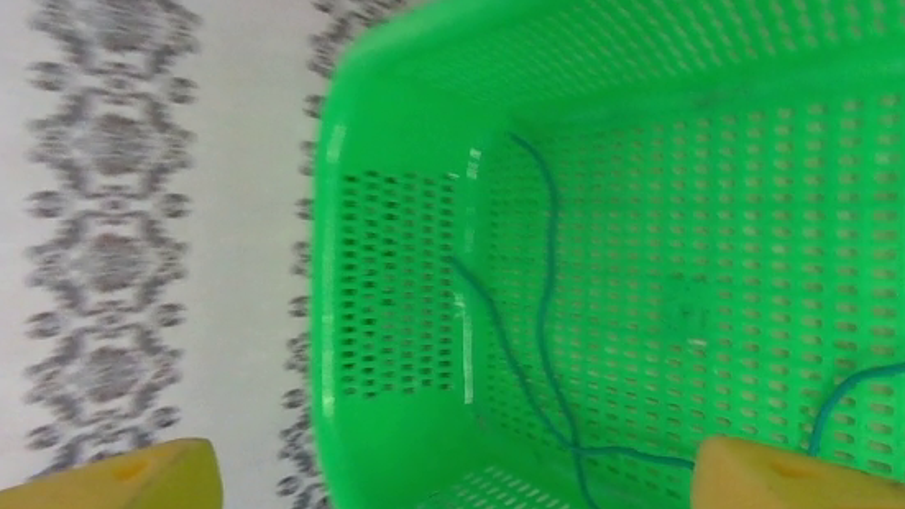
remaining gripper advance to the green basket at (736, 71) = 19 cm
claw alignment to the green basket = 11 cm to the right and 2 cm up
